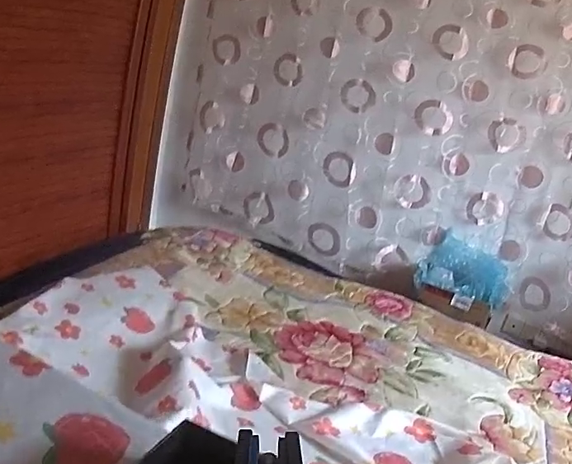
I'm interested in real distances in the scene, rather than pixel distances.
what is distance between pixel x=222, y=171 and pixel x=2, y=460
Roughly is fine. 2.1 metres
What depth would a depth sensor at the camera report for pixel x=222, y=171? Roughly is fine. 2.4 metres
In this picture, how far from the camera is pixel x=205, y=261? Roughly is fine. 1.4 metres
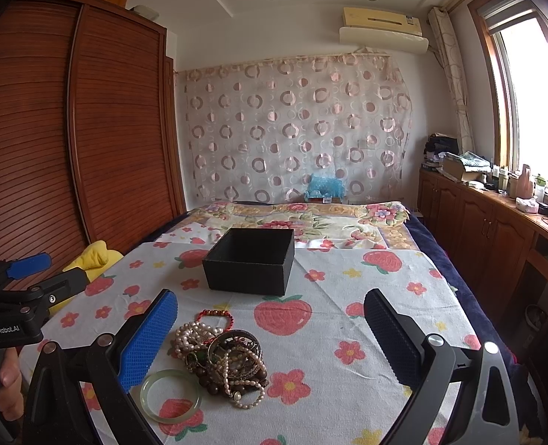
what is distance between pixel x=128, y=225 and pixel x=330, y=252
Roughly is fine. 1.1 metres
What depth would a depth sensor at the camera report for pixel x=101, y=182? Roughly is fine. 0.8 metres
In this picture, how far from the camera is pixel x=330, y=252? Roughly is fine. 0.4 metres
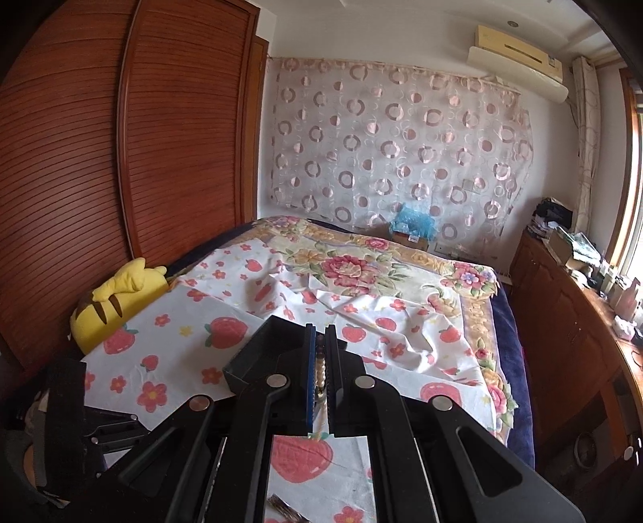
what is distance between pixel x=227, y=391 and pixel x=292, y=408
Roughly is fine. 0.3 metres
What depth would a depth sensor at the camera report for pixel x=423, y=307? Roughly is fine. 0.9 metres
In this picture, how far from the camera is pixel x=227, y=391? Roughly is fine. 0.3 metres
